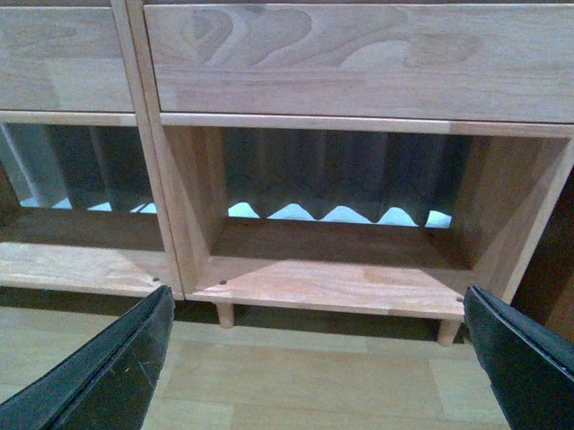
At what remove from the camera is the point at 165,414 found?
2.075 ft

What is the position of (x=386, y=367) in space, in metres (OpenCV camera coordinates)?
(0.198, 0.297, 0.709)

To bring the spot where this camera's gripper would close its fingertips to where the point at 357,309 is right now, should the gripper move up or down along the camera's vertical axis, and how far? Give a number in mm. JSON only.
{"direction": "down", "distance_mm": 152}

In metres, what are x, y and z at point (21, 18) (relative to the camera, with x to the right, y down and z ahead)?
(-0.339, -0.258, 0.454)

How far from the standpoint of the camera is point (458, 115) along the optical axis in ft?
1.514

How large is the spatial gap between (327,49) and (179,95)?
0.209 meters

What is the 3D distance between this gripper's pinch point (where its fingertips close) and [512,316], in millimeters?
49

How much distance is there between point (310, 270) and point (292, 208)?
20.1 cm

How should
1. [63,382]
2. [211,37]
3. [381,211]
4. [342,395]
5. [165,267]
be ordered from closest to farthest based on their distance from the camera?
[63,382] → [211,37] → [342,395] → [165,267] → [381,211]

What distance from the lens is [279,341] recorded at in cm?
76.4

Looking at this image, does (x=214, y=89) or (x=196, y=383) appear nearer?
(x=214, y=89)

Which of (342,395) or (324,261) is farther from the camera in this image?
(324,261)

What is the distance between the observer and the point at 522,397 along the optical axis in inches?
3.12

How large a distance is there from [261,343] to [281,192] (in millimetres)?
370

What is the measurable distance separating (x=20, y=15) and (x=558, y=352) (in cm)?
61.9

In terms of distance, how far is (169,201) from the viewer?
580mm

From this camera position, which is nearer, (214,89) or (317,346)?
(214,89)

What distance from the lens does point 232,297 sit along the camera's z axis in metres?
0.717

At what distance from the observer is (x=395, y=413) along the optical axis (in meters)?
0.633

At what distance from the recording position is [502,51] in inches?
16.47

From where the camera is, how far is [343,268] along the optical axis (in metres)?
0.797

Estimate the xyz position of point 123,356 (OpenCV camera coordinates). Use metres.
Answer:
(-0.035, 0.029, 0.075)

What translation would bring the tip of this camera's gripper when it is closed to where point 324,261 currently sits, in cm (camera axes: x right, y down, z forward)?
(7.6, 7.2, 70.7)

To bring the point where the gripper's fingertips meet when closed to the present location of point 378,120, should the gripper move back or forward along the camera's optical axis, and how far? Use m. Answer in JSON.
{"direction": "forward", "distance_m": 0.372}

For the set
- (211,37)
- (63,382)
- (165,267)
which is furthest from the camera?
(165,267)

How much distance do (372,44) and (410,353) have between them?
594 mm

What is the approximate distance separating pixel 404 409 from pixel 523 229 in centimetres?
37.3
